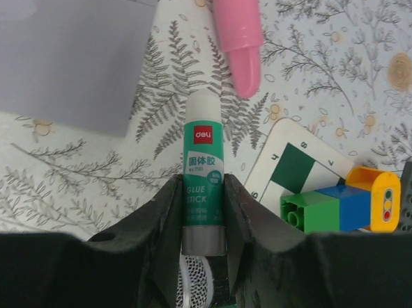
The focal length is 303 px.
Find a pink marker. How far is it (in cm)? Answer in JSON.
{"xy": [237, 30], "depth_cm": 21.2}
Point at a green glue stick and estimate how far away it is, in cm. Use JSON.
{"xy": [204, 148], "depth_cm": 13.7}
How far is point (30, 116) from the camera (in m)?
0.19
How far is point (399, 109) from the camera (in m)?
0.32
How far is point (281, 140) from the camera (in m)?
0.27
